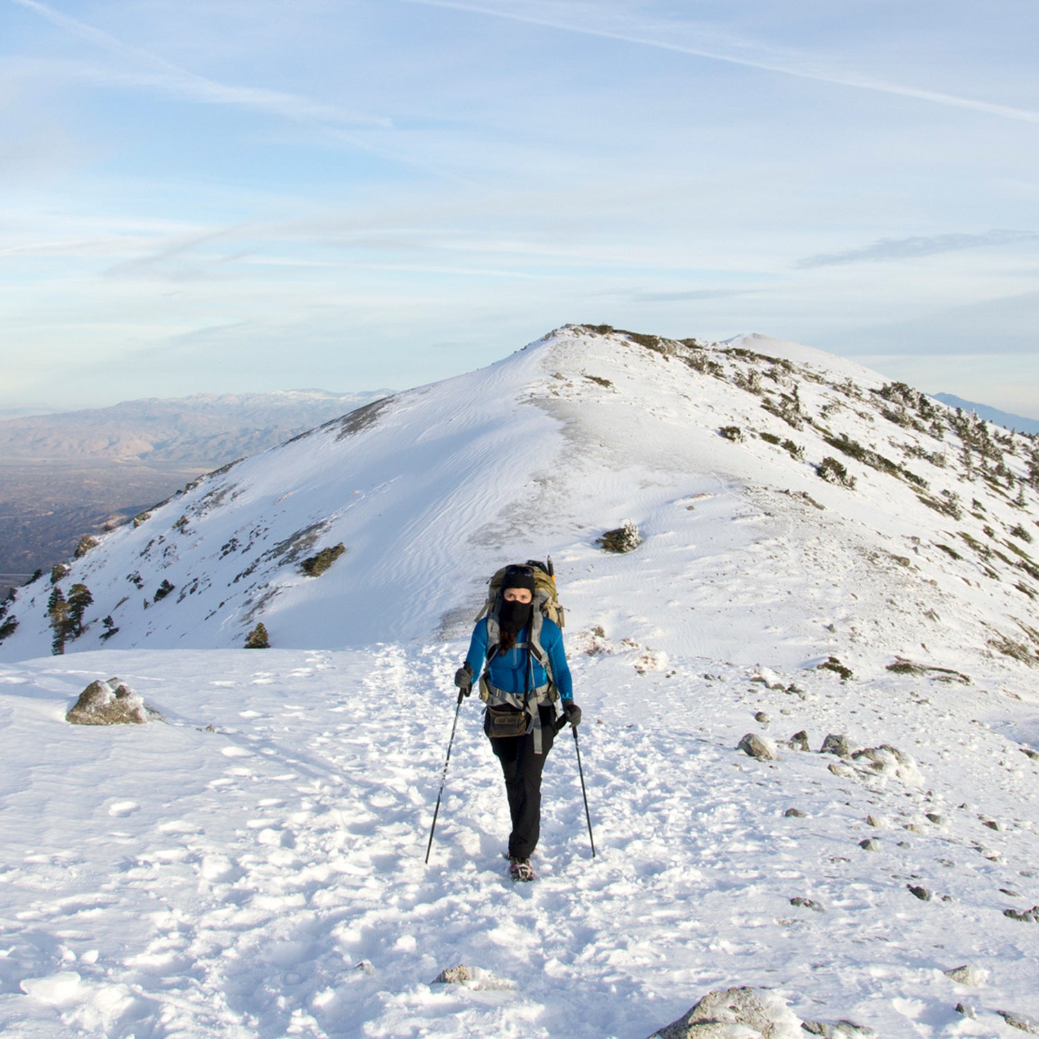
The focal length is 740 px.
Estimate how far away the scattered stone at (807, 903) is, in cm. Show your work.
Edges: (789, 899), (824, 907)
Physical size ≈ 30.0 cm
Size in the image = √((824 − 789)² + (907 − 899)²) = 36 px
Depth = focal length × physical size ÷ size in the image = 740 × 30.0 ÷ 36 = 616.7 cm
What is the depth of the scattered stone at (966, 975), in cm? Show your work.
Edges: (946, 970), (985, 983)
Physical size ≈ 28.6 cm
Size in the image = √((985 − 946)² + (983 − 970)²) = 41 px
Depth = focal length × physical size ÷ size in the image = 740 × 28.6 ÷ 41 = 516.2 cm
